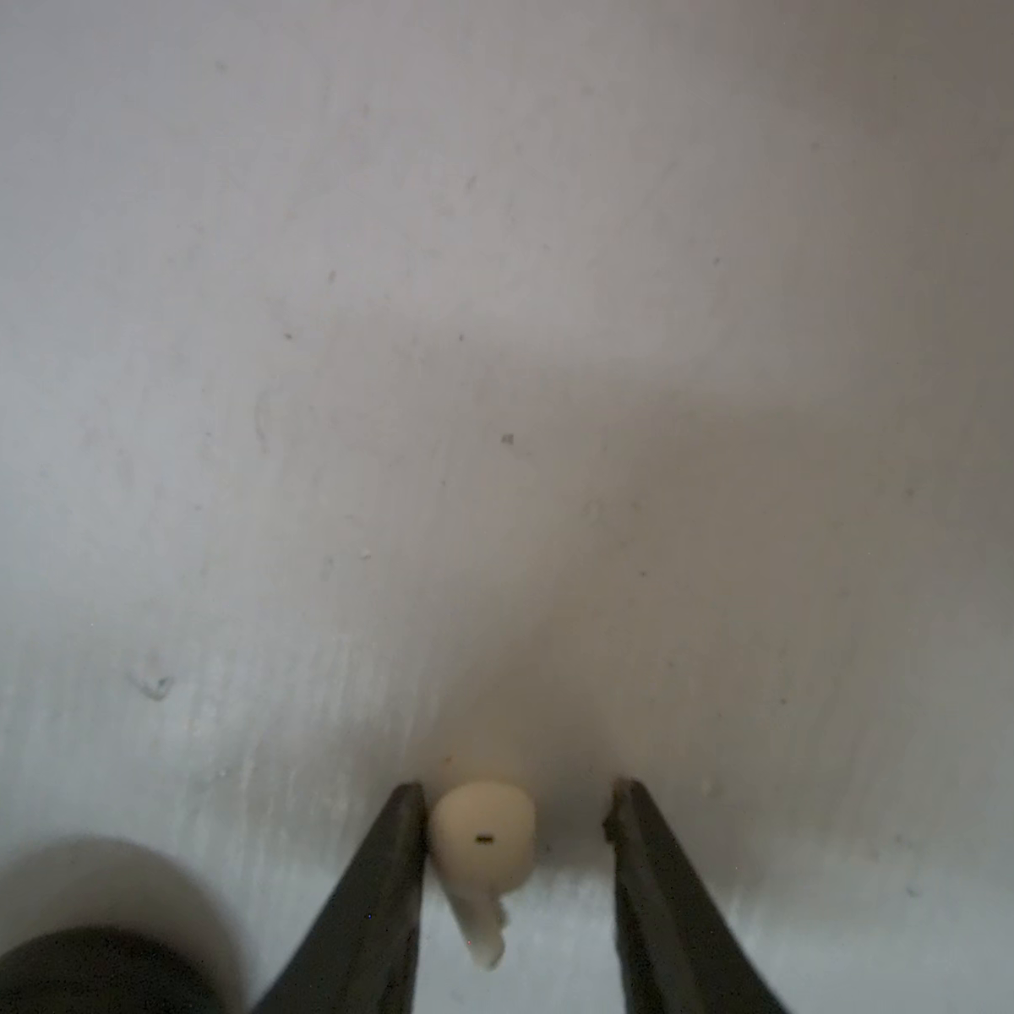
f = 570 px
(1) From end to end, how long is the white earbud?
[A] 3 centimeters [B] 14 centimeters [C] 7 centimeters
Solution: [A] 3 centimeters
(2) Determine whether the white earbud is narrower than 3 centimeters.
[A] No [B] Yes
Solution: [B] Yes
